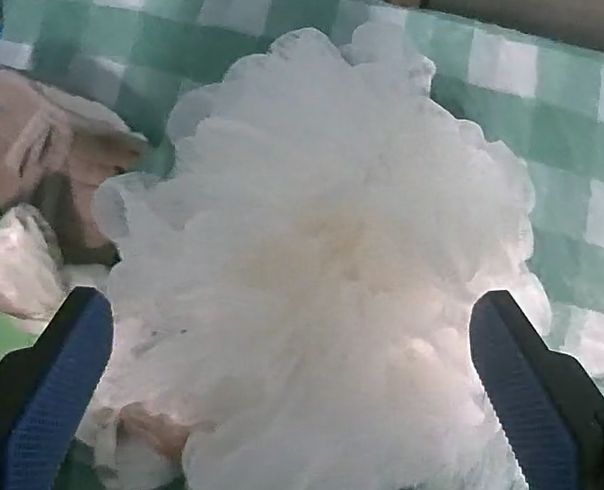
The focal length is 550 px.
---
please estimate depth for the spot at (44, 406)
Roughly 8.1 centimetres.
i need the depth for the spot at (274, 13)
Roughly 25.5 centimetres.
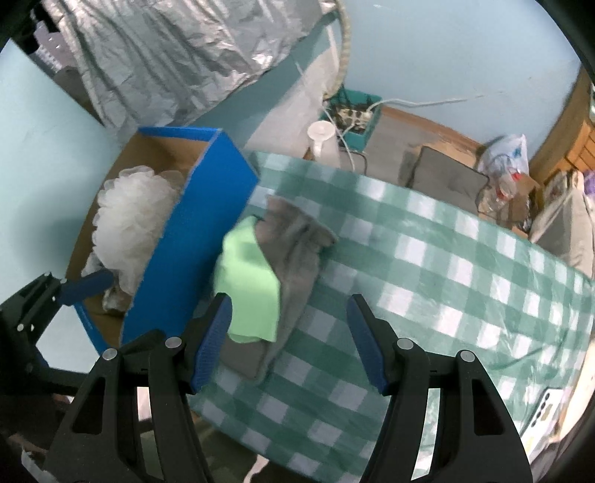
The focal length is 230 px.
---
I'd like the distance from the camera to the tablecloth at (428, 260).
Roughly 22.2 centimetres.
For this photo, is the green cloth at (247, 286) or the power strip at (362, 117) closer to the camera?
The green cloth.
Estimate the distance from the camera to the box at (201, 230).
Roughly 24.4 centimetres.
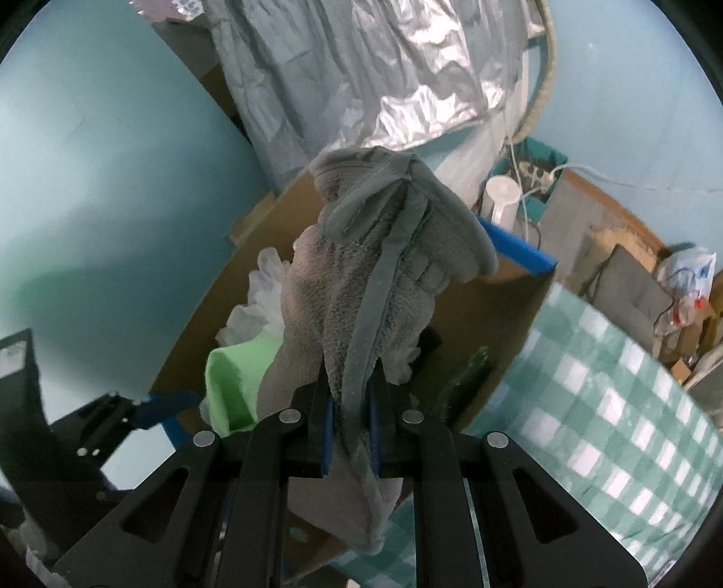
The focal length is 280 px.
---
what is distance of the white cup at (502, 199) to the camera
Roughly 74.3 centimetres.
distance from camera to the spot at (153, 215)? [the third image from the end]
Roughly 15.1 centimetres.
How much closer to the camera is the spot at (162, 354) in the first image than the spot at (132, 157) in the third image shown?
4.7 centimetres.
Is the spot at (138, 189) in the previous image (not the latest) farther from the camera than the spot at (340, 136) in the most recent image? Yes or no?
No.
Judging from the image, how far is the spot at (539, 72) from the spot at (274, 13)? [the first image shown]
Roughly 13.3 centimetres.
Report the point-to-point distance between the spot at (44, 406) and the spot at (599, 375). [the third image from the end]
Roughly 22.9 centimetres.
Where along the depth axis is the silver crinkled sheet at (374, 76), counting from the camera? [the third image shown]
Roughly 29.4 centimetres.
